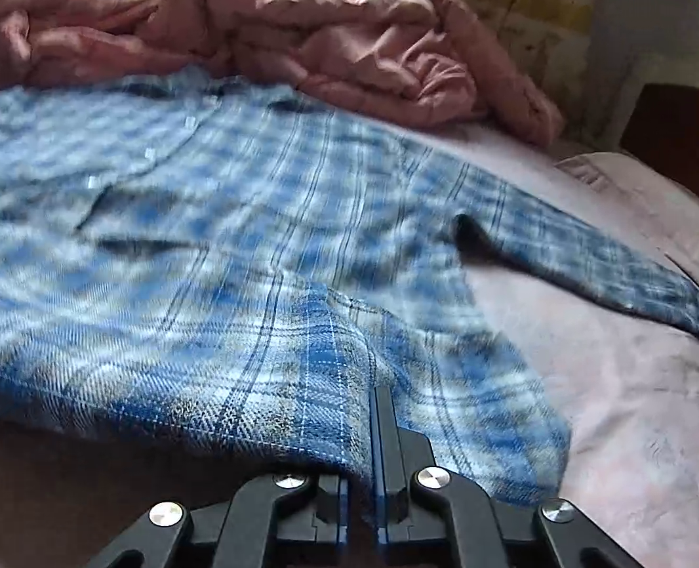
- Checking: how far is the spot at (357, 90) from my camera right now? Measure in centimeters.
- Approx. 59.8cm
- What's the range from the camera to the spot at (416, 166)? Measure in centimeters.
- Approx. 43.1cm
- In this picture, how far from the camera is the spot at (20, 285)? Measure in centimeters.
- Approx. 15.3cm
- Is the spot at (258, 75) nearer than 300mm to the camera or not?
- No
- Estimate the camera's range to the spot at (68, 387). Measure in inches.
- Approx. 3.9in
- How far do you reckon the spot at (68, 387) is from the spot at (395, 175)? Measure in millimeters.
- Approx. 367mm
